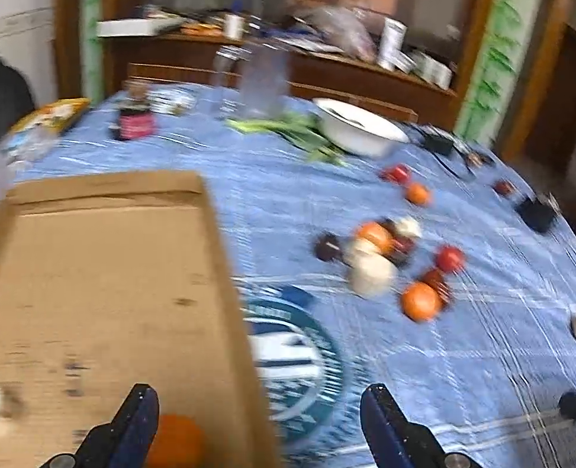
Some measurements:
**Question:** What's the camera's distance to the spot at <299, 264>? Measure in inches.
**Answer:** 12.7

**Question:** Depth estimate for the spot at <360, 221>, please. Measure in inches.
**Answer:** 15.7

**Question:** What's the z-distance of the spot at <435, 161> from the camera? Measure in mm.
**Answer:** 633

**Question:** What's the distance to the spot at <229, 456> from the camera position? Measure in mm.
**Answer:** 173

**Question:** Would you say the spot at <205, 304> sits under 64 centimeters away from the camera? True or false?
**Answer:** true

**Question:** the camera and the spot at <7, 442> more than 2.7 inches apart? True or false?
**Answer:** true

